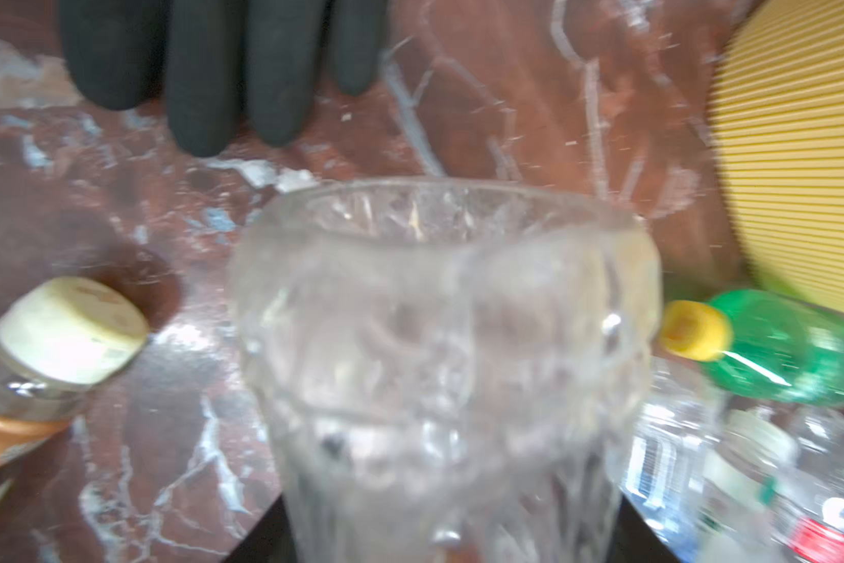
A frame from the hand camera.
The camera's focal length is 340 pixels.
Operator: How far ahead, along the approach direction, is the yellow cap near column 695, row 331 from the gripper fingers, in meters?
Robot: ~0.085 meters
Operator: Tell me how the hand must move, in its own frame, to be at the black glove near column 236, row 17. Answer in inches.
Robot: 2.8 inches left; 4.1 inches up; 3.1 inches forward
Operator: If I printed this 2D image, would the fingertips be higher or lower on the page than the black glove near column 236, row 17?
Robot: Lower
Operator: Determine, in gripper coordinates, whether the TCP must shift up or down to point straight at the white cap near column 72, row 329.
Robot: Up
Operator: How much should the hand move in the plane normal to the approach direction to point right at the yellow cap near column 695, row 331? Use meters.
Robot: 0.134 meters right; 0.030 meters down
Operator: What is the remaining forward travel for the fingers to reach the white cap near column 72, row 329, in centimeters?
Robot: ~2.4 centimeters
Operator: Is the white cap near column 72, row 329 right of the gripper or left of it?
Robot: Left
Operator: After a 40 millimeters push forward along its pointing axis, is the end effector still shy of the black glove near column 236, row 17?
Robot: Yes
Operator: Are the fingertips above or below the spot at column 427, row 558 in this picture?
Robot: Above
